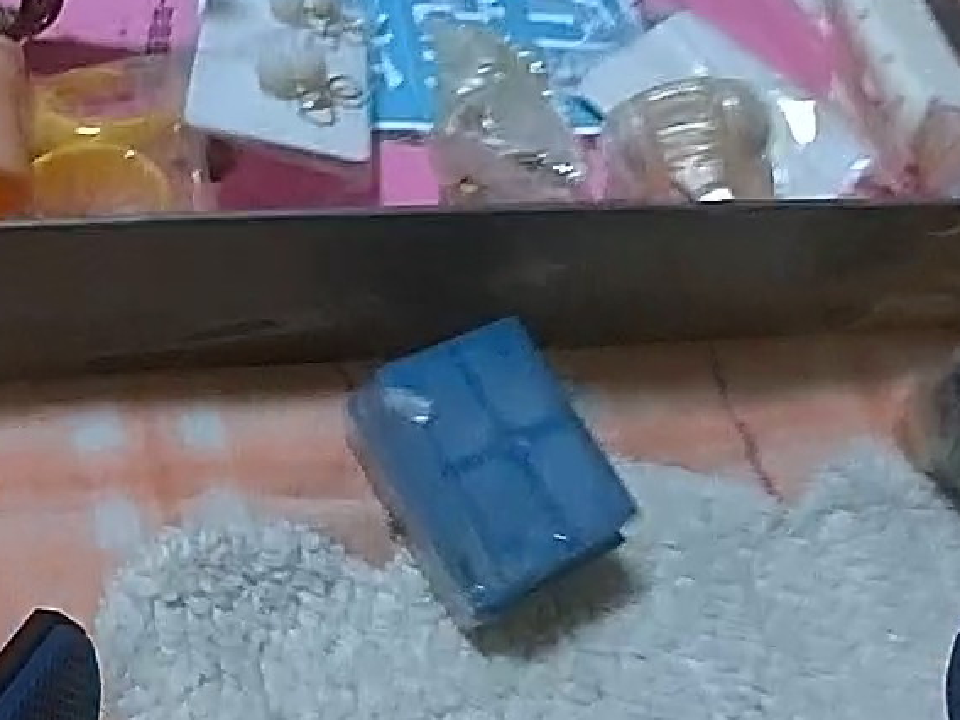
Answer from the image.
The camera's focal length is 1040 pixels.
How far back from the lens is the blue box at (467, 433)?
16.5 cm

What does the blue box at (467, 433) measure across?
3.4 cm

